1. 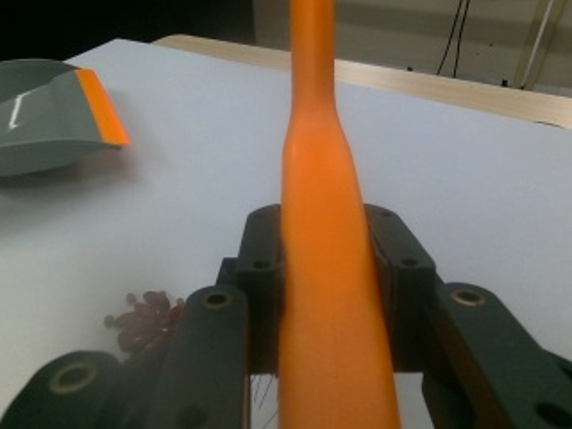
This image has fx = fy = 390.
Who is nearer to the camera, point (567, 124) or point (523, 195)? point (523, 195)
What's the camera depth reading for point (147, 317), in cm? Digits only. 19.6
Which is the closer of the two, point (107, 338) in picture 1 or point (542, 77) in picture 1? point (107, 338) in picture 1
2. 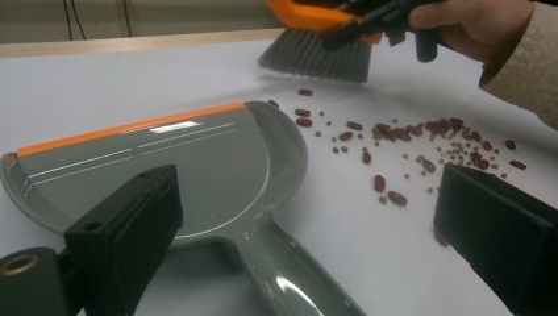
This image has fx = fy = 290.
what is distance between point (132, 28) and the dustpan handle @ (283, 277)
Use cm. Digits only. 149.6
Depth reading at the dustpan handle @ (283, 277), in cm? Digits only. 12.3
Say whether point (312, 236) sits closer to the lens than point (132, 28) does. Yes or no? yes
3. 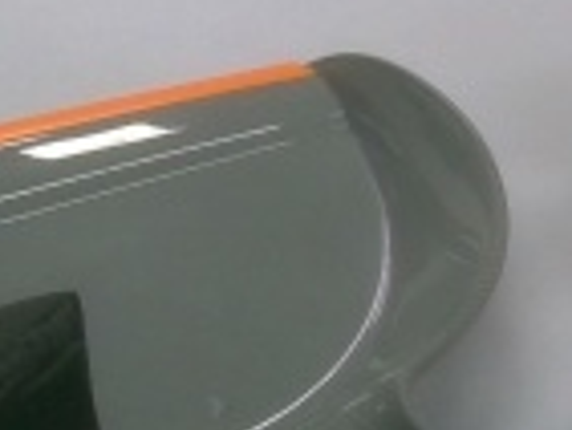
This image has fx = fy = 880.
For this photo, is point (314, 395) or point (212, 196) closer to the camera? point (314, 395)
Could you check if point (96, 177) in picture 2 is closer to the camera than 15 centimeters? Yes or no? no
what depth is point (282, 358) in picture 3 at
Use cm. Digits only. 19.1
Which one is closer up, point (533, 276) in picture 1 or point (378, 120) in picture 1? point (533, 276) in picture 1
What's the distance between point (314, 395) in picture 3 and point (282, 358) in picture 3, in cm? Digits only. 1.3
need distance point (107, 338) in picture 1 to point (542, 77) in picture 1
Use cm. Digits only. 144.8
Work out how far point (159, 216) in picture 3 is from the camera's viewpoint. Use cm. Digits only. 22.6
